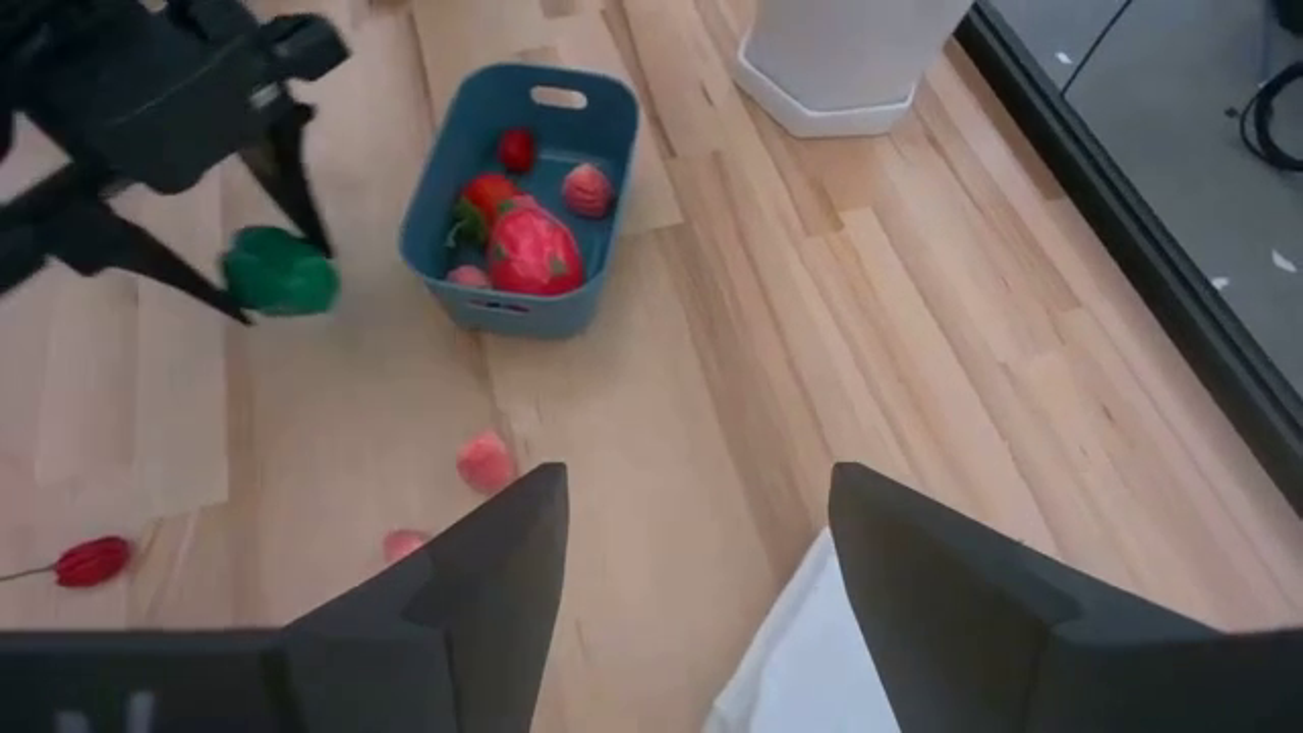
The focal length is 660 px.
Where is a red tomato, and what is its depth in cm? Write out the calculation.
Location: (536, 261)
Opposite edges: (489, 246), (575, 246)
Span in the image = 575 - 489 = 86 px
Real span ≈ 4.4 cm
Depth = focal length * real span / span in the image = 660 * 4.4 / 86 = 33.8 cm
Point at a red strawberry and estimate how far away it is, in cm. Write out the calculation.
Location: (491, 190)
Opposite edges: (462, 230), (502, 176)
Span in the image = sqrt((502 - 462)^2 + (230 - 176)^2) = 67 px
Real span ≈ 3.8 cm
Depth = focal length * real span / span in the image = 660 * 3.8 / 67 = 37.4 cm
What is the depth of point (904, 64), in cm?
39.2
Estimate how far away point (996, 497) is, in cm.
34.1
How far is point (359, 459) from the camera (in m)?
0.34
